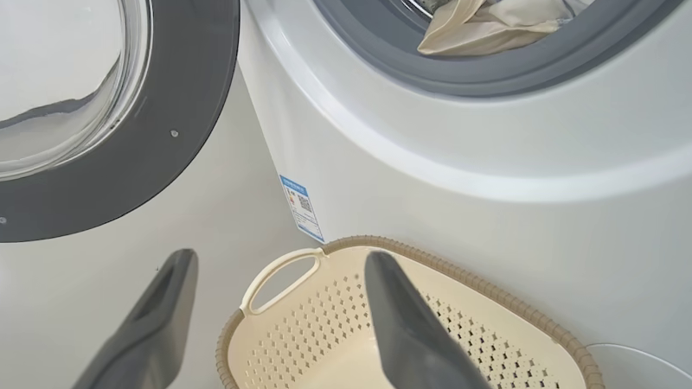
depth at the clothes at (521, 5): 378 mm.
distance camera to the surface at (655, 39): 255 mm.
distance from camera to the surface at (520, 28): 369 mm.
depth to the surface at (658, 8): 247 mm.
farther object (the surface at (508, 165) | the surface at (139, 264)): The surface at (139, 264).
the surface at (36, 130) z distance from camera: 376 mm.
